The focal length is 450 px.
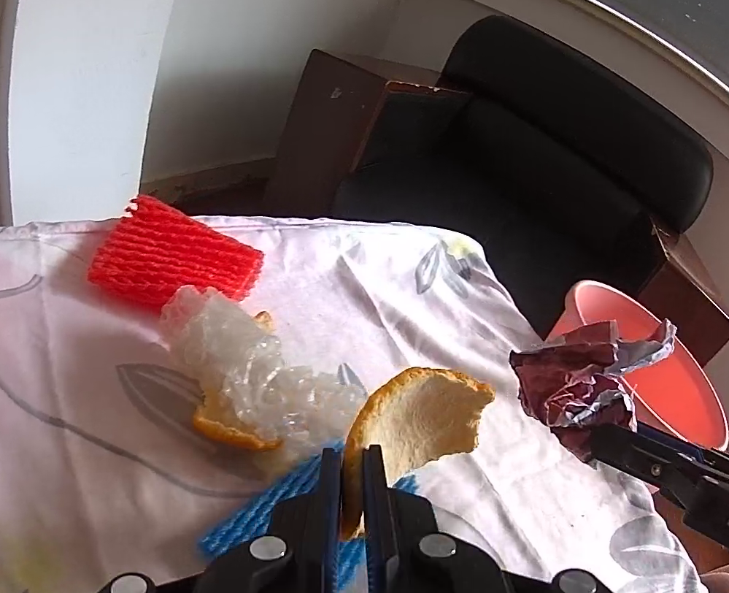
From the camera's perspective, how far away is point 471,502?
0.220 metres

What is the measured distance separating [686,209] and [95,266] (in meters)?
1.258

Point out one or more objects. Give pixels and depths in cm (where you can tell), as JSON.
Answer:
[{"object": "red net", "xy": [173, 261]}, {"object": "cloth", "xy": [63, 451], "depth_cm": 15.5}, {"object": "peel", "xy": [422, 415], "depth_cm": 14.6}, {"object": "chair", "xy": [538, 180], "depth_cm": 106.7}]

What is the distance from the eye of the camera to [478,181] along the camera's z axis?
3.542 ft

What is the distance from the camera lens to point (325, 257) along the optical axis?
0.326 m

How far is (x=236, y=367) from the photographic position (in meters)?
0.171

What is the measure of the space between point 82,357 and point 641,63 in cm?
144.7

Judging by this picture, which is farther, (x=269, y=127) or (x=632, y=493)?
(x=269, y=127)

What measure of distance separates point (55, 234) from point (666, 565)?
45.6 cm

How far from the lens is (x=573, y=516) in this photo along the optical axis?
0.234m

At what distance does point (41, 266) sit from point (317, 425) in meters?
0.190

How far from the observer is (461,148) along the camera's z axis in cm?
112.9

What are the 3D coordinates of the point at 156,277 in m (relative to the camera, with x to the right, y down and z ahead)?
(-0.113, -0.013, 0.227)

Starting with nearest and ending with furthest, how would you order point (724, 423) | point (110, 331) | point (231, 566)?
1. point (231, 566)
2. point (110, 331)
3. point (724, 423)

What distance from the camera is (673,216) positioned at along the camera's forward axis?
972 mm

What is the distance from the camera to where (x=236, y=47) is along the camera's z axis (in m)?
1.026

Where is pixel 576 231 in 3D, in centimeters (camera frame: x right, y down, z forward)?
(53.3, -17.5, 104.0)

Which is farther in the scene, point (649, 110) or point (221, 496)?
point (649, 110)
